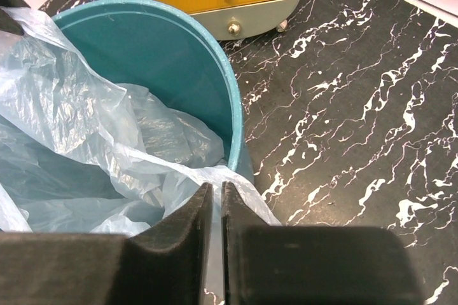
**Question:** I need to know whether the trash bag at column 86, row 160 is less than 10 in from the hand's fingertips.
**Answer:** yes

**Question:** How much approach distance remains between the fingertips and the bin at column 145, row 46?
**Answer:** Close to 6.9 in.

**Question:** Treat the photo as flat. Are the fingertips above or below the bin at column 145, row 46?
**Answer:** The fingertips appear below the bin at column 145, row 46 in the photo.

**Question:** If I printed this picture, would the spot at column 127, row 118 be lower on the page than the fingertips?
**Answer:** No.

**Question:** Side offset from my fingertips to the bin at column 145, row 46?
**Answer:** It comes to 2.9 in to the left.

